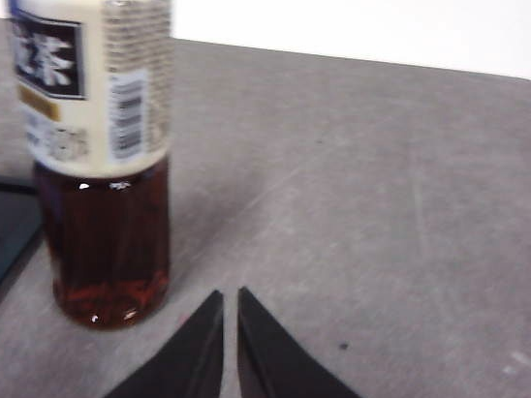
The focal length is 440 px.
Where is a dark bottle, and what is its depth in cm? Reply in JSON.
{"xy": [100, 153], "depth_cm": 17.6}
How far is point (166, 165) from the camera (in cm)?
20.9
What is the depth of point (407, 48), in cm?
65.4
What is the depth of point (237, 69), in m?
0.590
